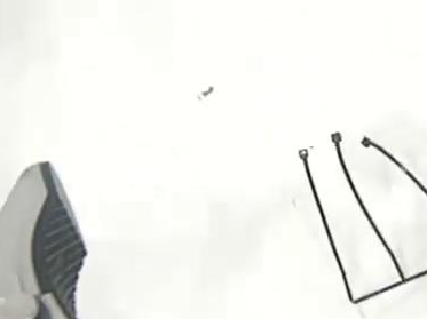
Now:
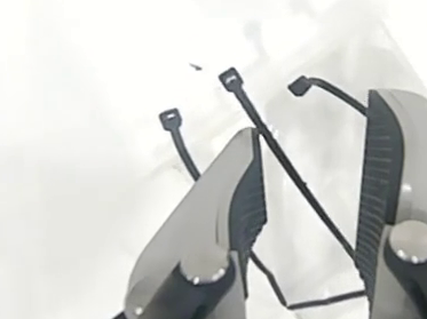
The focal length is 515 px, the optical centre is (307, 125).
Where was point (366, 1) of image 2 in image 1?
[405, 113]
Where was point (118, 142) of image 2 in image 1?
[261, 189]
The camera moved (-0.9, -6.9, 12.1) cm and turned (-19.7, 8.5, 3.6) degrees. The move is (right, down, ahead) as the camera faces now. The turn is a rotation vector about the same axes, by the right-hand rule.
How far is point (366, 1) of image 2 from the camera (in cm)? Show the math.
Match in image 1: (405, 113)
Lens distortion: small
Corrected for the turn = (405, 113) rotated by (19.7, -8.5, -3.6) degrees = (324, -76)
Parallax in y = -76 − 1 = -77 px
Pixels from centre = -76 − 125 = -201 px
Depth = (focal length × move down − pixels from centre × move ahead) / parallax = (515 × (-6.9) − (-201) × 12.1) / (-77) = (-3553.5 − (-2432.1)) / (-77) = -1121.4 / (-77) = 14.6 cm
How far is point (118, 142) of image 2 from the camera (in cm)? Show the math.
Match in image 1: (261, 189)
Lens distortion: small
Corrected for the turn = (261, 189) rotated by (19.7, -8.5, -3.6) degrees = (179, 14)
Parallax in y = 14 − 142 = -128 px
Pixels from centre = 14 − 125 = -111 px
Depth = (focal length × move down − pixels from centre × move ahead) / parallax = (515 × (-6.9) − (-111) × 12.1) / (-128) = (-3553.5 − (-1343.1)) / (-128) = -2210.4 / (-128) = 17.3 cm
